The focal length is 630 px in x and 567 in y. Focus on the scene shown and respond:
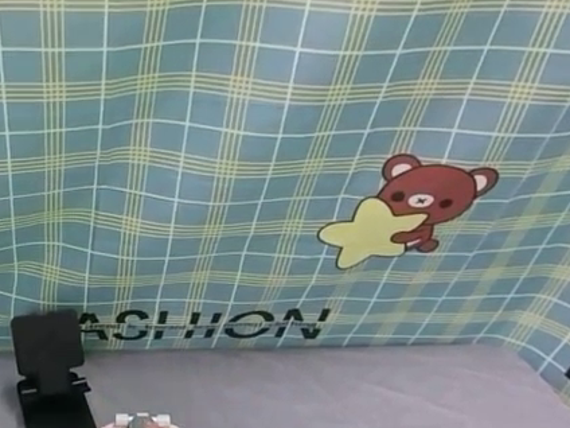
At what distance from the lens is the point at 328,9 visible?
0.505 metres

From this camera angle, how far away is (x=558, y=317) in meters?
0.832

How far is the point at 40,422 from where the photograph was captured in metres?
0.611

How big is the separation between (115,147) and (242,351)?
0.354 metres

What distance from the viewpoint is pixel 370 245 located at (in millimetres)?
682

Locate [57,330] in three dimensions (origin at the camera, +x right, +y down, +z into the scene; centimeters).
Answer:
(-21.6, 12.5, 58.2)

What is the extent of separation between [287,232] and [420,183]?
0.417 ft

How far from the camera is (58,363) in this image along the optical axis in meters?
0.592

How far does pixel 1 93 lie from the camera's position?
0.458 meters

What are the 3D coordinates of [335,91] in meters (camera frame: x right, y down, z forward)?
(0.038, -0.108, 0.544)

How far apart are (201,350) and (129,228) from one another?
258mm

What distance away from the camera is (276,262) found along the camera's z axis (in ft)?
2.188

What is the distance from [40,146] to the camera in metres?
0.505

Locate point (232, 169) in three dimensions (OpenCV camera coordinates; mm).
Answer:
(-44, -43, 567)

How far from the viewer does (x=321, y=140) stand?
578mm

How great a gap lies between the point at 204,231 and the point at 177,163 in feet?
0.274
